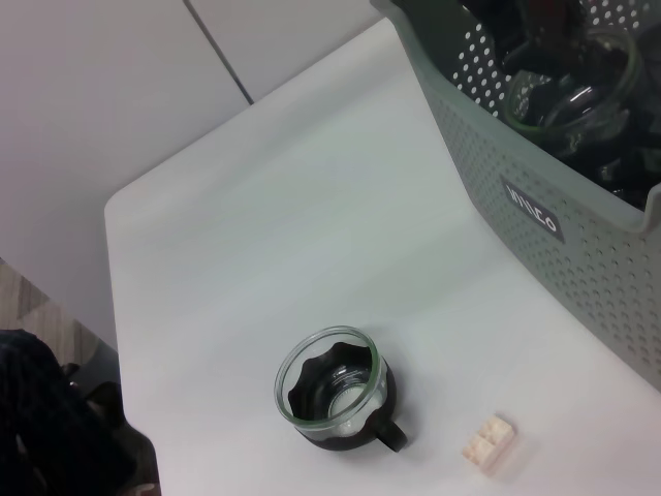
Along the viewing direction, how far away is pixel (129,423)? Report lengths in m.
0.529 m

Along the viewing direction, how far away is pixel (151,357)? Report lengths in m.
0.573 m

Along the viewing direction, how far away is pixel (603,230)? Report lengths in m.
0.278 m

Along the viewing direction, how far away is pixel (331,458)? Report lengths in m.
0.418 m

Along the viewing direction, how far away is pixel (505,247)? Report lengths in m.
0.471 m

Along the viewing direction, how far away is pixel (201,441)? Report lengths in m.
0.479 m

